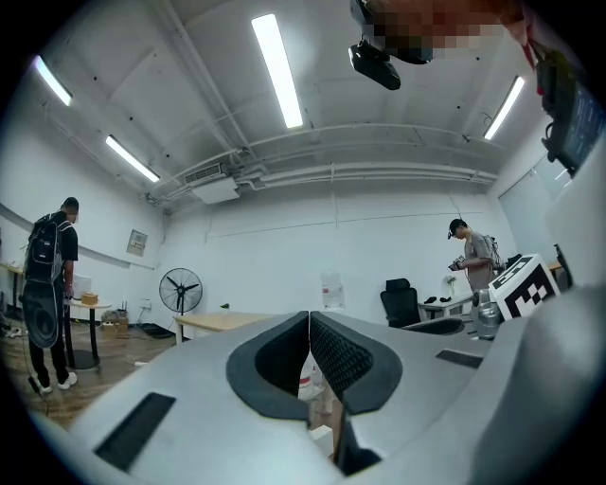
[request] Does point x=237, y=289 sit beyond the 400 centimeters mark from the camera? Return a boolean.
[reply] False
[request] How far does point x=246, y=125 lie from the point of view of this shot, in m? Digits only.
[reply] 1.793
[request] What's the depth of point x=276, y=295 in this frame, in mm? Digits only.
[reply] 2011
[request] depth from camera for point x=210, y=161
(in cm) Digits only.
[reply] 212.5
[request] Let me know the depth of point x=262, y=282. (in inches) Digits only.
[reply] 82.8
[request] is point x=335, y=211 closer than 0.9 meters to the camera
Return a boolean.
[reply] False
